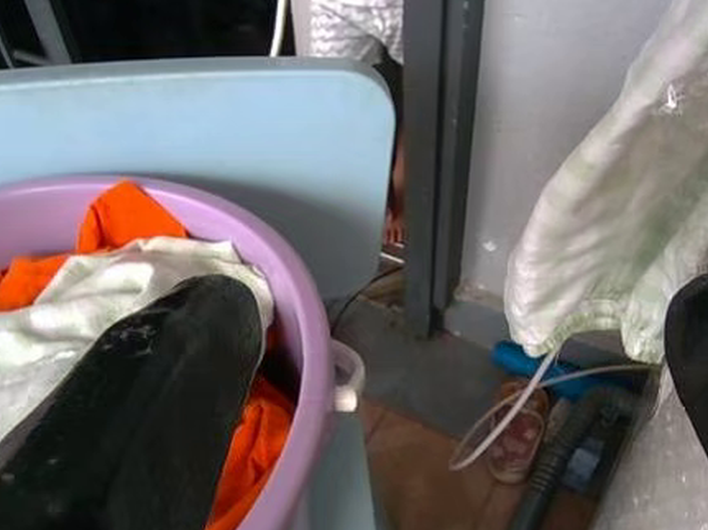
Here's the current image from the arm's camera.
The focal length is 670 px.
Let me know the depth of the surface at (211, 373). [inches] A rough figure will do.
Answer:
3
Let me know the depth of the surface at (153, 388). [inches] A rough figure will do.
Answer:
3
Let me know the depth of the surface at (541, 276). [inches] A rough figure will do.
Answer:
11
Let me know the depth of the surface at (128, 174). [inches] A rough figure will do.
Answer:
18
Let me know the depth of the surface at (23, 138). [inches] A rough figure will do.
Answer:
17
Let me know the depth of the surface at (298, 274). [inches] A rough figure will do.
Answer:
14
